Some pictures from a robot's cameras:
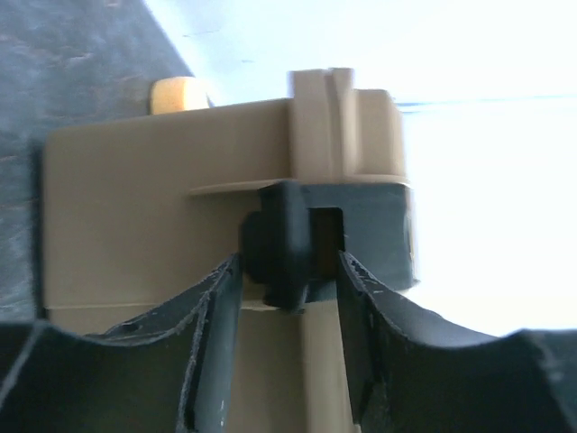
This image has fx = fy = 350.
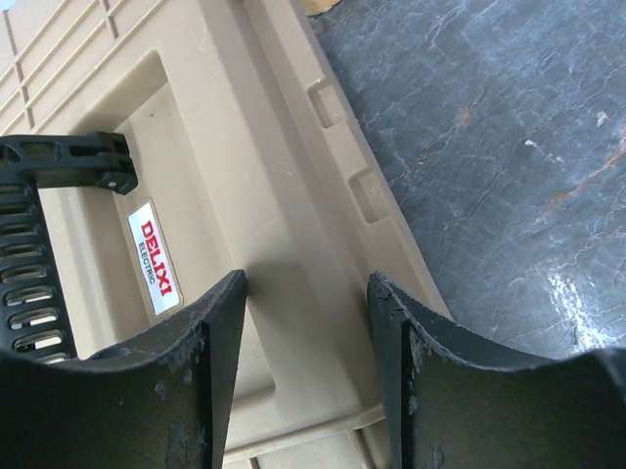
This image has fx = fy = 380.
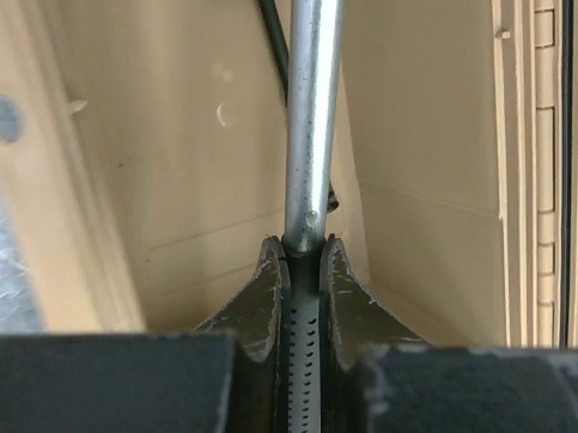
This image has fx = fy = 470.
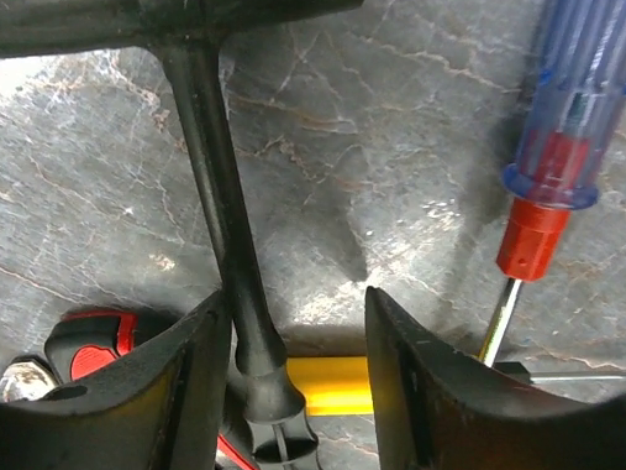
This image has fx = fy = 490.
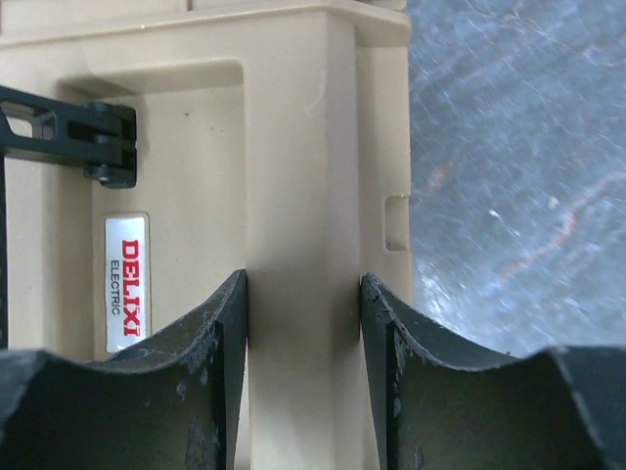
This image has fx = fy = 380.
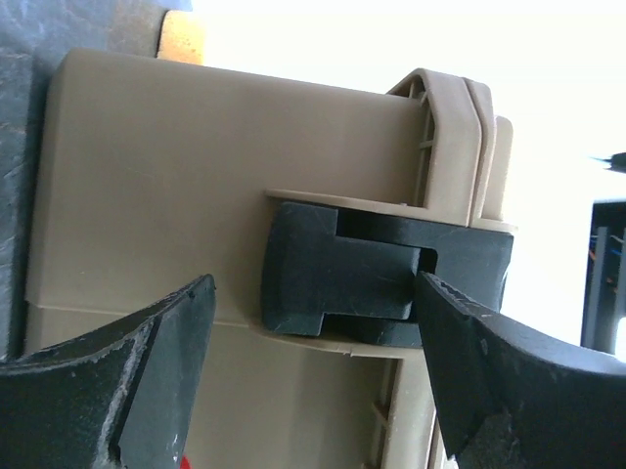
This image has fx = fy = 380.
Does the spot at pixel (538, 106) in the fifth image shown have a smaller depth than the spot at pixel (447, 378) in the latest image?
No.
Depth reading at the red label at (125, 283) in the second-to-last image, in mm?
~171 mm.
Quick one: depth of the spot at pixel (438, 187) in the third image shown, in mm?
~302 mm.
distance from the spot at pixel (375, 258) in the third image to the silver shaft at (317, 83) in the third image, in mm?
~318 mm.
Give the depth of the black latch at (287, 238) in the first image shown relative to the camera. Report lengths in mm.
~143 mm.
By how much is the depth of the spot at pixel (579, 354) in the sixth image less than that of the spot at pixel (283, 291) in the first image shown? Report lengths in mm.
70 mm.
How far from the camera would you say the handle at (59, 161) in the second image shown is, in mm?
~193 mm.
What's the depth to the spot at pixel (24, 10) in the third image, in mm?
~140 mm.
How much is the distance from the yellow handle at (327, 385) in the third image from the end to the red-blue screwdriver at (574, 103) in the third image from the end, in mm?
~108 mm.
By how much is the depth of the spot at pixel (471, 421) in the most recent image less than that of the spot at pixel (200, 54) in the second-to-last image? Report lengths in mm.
54 mm.
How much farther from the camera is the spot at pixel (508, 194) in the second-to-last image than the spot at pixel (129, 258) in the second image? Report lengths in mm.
113 mm.
